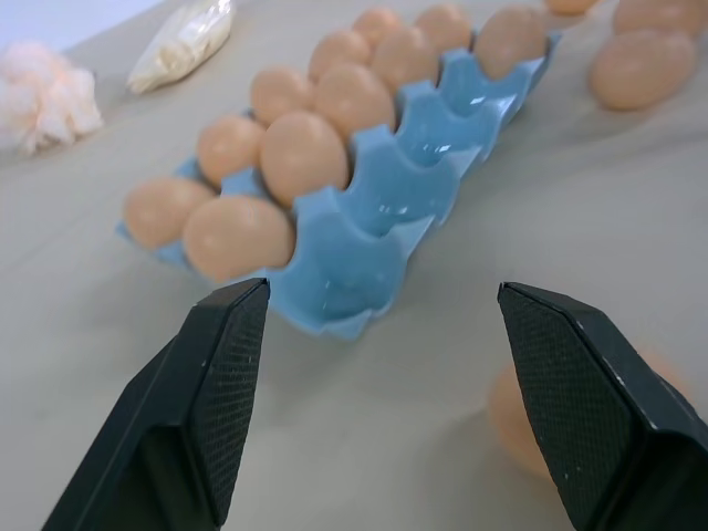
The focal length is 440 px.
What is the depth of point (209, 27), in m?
0.43
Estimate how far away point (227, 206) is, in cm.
18.1
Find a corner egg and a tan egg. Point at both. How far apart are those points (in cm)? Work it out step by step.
Corner egg: pixel (229, 144), depth ≈ 21.6 cm
Tan egg: pixel (158, 207), depth ≈ 20.0 cm
Difference across the image ≈ 4.4 cm
Depth difference = 21.6 − 20.0 = 1.6 cm
Straight-line distance = √(difference across the image² + depth difference²) = √(4.4² + 1.6²) = 4.7 cm
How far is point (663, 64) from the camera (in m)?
0.21
